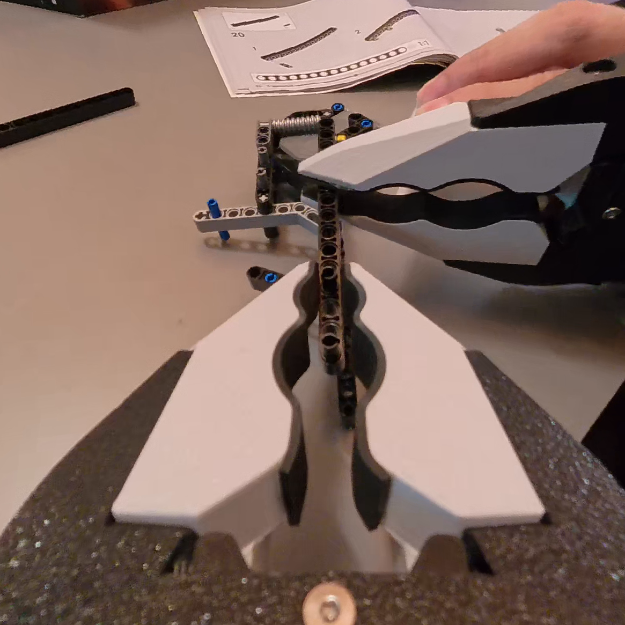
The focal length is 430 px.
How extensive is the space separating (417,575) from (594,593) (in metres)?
0.022

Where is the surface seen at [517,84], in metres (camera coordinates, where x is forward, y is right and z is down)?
(0.146, 0.071, -0.078)

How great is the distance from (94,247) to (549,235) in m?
0.204

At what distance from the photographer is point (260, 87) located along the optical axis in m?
0.310

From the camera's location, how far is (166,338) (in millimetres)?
190

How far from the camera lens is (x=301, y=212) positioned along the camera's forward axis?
19.6cm

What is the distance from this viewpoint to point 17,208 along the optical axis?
21.9 centimetres

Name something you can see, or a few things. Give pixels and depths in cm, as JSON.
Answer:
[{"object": "long black holed beam", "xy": [329, 246], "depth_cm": 15.2}, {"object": "open instruction booklet", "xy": [319, 45], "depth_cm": 34.9}, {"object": "grey table", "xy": [41, 358], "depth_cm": 17.8}, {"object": "lego assembly", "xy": [280, 168], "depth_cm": 20.9}]

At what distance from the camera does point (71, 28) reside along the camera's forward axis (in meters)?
0.322

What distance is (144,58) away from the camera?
312mm

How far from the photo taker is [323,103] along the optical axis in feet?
1.023

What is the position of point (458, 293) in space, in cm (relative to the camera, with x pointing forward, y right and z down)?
(22.6, 7.8, -1.0)

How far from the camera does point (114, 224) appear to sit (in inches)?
8.75

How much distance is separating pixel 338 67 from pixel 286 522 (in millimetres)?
318

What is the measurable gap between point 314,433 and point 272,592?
0.403ft
